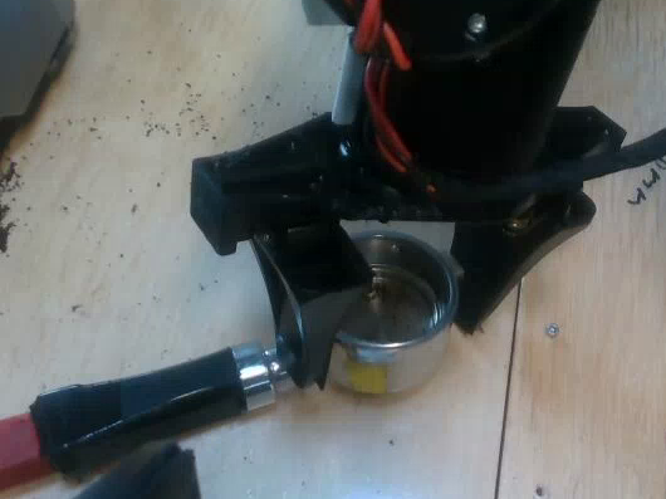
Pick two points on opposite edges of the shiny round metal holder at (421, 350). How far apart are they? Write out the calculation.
True size ~ 6.3 cm
Edges: (383, 393), (411, 236)
Apparent size = sqrt((411 - 383)**2 + (393 - 236)**2) = 159 px
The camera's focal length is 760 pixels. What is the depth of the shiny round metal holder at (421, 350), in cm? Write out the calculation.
Distance = focal length * true size / apparent size = 760 * 6.3 / 159 = 30.1 cm
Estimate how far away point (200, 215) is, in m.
0.222
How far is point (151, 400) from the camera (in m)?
0.277
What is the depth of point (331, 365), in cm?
29.0
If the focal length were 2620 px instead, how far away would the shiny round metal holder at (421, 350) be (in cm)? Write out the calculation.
Distance = focal length * true size / apparent size = 2620 * 6.3 / 159 = 103.8 cm
